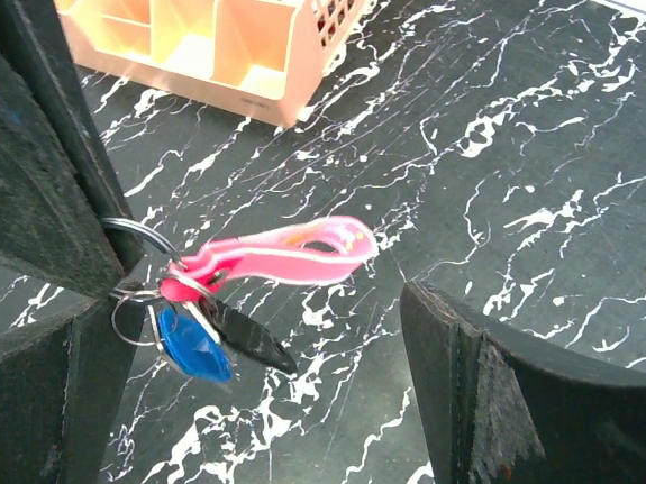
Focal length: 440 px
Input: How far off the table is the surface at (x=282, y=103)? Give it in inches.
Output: 1.4
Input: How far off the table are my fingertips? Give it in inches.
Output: 7.7
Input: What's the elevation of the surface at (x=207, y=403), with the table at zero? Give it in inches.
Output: 0.0
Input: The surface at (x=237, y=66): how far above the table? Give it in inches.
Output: 0.9
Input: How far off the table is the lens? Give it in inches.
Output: 13.0
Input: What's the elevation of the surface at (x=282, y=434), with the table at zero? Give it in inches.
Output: 0.0
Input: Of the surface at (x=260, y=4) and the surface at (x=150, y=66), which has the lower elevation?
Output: surface at (x=150, y=66)
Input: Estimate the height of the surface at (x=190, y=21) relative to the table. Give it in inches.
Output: 1.9
